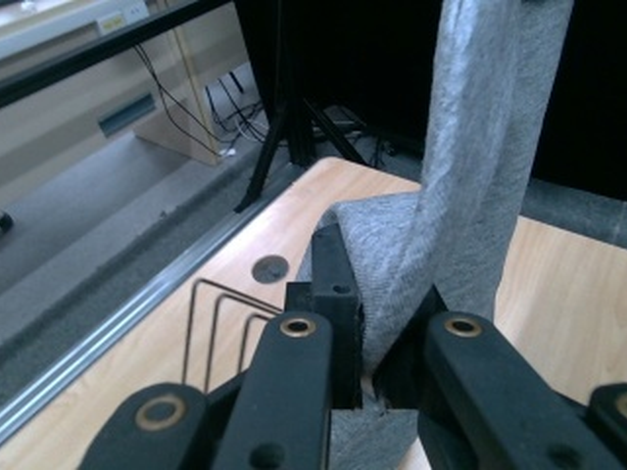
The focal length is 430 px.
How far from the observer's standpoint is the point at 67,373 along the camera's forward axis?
1143mm

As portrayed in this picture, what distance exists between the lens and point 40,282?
1394 mm

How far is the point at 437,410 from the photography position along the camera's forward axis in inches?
2.88

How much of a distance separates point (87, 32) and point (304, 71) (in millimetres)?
684

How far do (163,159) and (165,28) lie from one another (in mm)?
879

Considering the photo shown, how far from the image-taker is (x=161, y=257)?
56.00 inches

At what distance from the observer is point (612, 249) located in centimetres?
51.8

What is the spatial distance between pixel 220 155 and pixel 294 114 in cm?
42.0

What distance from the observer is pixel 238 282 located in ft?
1.80

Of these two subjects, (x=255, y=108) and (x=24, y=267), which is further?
(x=255, y=108)

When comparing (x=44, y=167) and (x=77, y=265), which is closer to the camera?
(x=44, y=167)

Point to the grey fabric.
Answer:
(465,177)

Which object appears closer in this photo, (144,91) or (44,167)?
(44,167)

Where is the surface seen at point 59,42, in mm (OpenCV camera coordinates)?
(-702, -534, 1156)

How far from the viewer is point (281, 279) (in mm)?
544

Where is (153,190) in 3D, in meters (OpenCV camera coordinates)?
(-0.640, -0.177, 1.693)

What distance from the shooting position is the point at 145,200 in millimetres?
1655

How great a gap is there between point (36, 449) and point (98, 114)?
3.790 feet
